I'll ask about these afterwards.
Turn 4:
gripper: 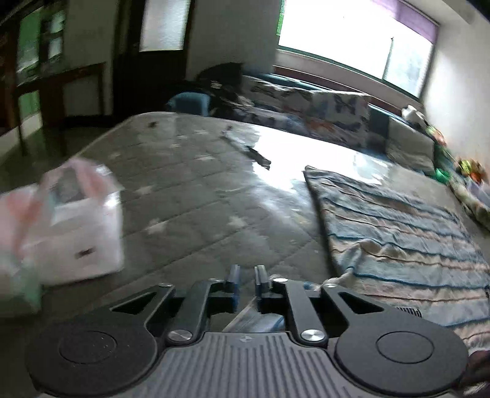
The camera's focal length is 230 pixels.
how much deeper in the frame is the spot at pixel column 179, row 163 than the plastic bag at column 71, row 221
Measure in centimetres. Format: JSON {"result_cm": 19}
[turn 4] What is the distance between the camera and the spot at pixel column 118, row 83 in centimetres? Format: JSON {"result_cm": 183}
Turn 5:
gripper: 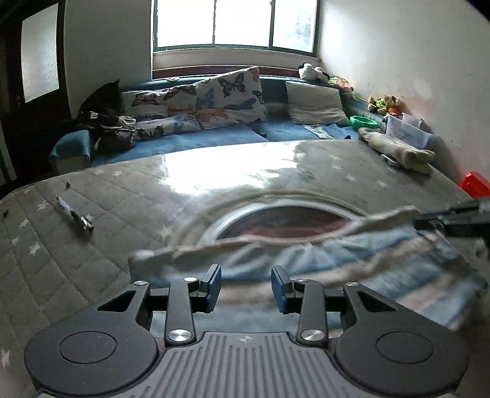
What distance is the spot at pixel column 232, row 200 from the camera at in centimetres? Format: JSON {"result_cm": 31}
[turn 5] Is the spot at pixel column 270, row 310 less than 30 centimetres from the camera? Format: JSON {"result": true}
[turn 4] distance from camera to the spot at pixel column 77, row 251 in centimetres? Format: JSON {"result_cm": 14}
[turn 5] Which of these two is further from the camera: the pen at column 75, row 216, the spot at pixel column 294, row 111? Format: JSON {"result": "spot at pixel column 294, row 111"}
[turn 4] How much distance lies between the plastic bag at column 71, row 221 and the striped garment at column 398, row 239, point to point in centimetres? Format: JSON {"result_cm": 37}
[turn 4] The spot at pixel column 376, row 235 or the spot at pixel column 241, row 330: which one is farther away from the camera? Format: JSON {"result": "spot at pixel column 376, row 235"}
